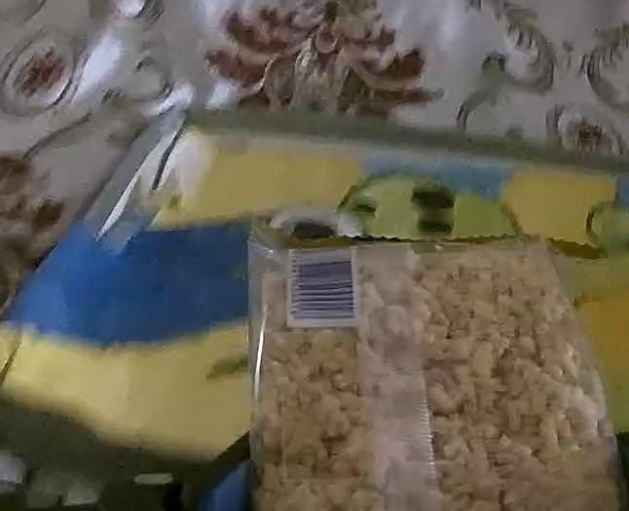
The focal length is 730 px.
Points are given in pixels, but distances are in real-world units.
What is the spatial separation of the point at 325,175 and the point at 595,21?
307 mm

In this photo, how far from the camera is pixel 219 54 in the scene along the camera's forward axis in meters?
0.49

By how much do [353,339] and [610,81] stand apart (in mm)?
474

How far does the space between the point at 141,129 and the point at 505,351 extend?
0.32 meters

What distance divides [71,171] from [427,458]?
0.31 m

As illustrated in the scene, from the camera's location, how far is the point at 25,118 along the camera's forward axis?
422 millimetres

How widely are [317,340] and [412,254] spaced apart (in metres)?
0.03

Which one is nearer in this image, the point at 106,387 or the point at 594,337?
the point at 106,387

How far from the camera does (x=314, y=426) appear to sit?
5.24 inches

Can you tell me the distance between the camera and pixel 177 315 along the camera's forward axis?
1.069 ft

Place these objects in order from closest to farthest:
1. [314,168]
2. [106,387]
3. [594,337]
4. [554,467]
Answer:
1. [554,467]
2. [106,387]
3. [594,337]
4. [314,168]

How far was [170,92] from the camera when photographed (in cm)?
46.6

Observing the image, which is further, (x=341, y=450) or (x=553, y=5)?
(x=553, y=5)

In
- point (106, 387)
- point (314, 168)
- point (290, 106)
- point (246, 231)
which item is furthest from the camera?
point (290, 106)

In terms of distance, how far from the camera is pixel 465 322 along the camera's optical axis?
146 millimetres

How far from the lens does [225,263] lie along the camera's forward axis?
0.36 m

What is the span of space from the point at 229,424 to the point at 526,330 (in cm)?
16.3

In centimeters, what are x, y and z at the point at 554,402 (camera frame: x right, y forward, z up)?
(4.7, 13.4, -2.9)

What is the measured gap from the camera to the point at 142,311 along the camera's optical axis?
0.32 m

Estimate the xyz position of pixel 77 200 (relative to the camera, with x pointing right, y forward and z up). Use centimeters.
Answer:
(-12.3, 35.9, 2.8)

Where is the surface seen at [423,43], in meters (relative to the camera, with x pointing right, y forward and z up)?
(0.079, 0.530, 0.162)

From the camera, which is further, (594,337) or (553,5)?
(553,5)

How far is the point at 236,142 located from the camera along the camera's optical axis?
432mm
